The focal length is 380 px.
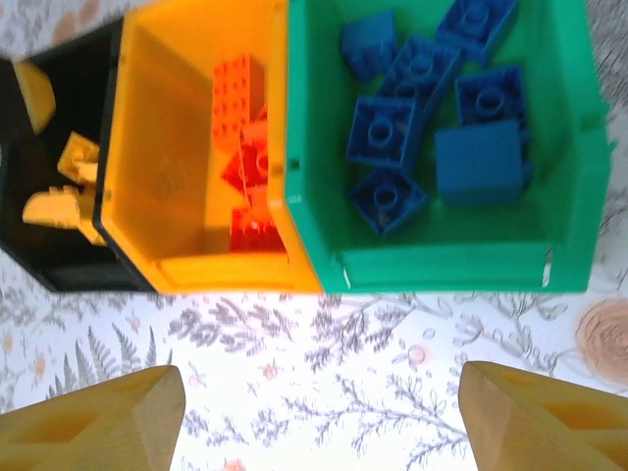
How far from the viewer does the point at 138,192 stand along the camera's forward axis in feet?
0.770

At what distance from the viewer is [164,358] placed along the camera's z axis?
28.8 cm

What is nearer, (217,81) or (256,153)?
(256,153)

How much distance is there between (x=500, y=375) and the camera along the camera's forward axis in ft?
0.264

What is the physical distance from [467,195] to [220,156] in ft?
0.602

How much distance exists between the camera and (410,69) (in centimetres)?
21.4

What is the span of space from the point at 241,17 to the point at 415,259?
0.592 feet

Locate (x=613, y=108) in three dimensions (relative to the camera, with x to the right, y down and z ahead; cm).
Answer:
(15.1, -6.4, 19.3)

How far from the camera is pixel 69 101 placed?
32.0 cm

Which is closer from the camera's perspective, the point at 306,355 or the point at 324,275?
the point at 324,275

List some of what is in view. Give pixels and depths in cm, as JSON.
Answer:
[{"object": "green bin", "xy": [442, 266], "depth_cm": 17.6}, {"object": "yellow-orange bin", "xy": [168, 147], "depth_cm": 25.9}]

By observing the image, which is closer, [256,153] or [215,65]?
[256,153]

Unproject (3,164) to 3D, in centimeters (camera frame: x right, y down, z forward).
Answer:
(-23.0, -5.2, 27.8)

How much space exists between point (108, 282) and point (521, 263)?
26.3 cm

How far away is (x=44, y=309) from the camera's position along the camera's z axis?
357mm

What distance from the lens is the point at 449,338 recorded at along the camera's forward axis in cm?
20.8

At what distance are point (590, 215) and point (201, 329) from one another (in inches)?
9.54

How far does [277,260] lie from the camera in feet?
0.684
